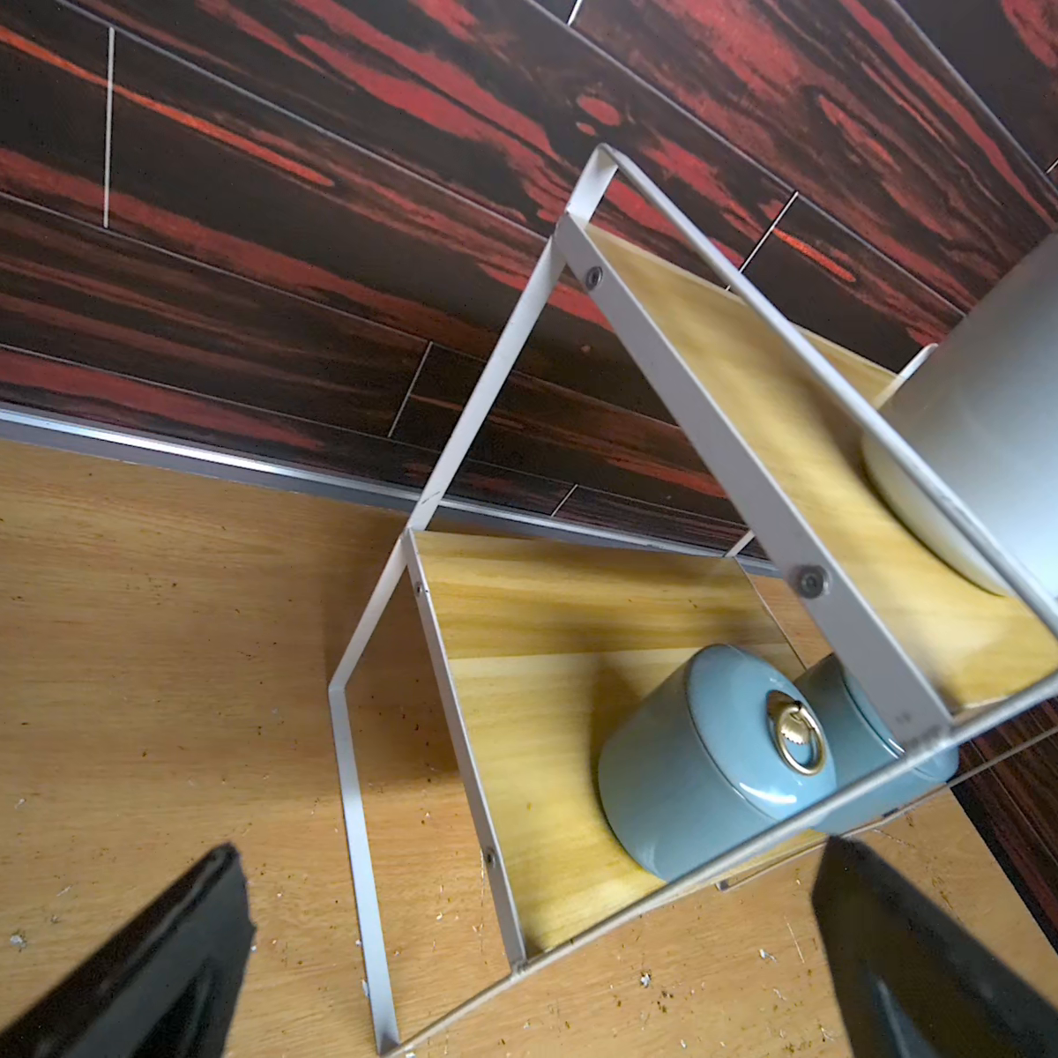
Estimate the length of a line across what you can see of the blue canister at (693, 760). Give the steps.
Real size ≈ 9.6 cm
Edges: (604, 809), (805, 701)
Size in pixels = √((805 - 604)² + (809 - 701)²) = 228 px
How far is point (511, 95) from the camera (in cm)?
36.6
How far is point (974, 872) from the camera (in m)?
0.66
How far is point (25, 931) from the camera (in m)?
0.28
